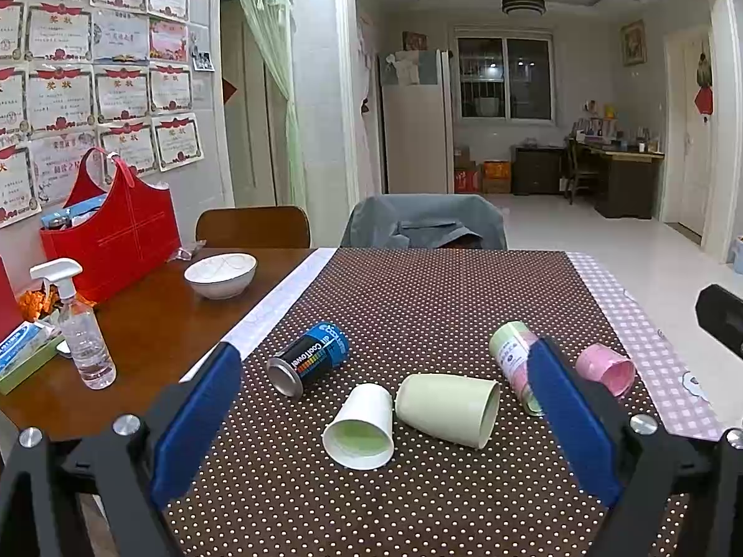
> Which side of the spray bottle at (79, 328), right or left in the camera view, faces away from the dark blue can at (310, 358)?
left
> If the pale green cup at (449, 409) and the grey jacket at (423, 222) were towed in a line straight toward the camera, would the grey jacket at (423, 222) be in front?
no
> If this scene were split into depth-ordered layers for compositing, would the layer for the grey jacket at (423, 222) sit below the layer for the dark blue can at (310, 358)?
yes
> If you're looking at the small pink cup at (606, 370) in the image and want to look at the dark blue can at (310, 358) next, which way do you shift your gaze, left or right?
left
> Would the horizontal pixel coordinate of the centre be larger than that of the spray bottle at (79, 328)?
yes
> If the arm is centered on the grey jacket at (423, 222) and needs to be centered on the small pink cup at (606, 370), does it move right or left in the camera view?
right
